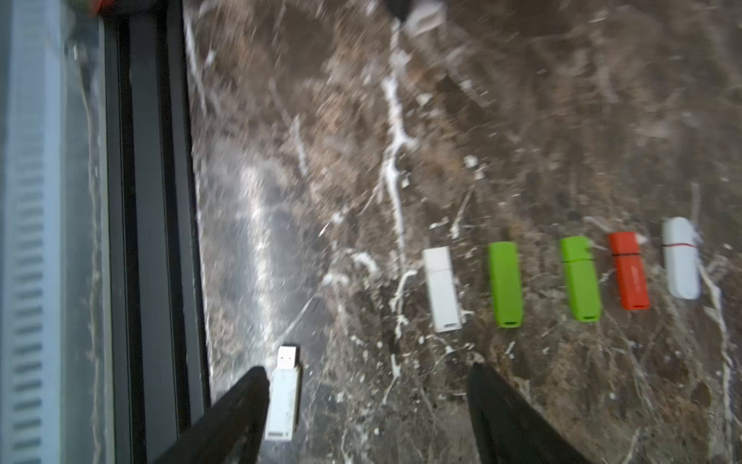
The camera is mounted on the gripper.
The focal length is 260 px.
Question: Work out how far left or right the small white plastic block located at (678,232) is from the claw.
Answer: right: 243 mm

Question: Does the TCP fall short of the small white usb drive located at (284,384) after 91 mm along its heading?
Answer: no

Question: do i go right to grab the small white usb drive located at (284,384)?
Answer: no

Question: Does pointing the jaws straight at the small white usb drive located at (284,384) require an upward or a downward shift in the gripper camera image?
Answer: down

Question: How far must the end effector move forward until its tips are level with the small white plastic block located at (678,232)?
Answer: 122 mm

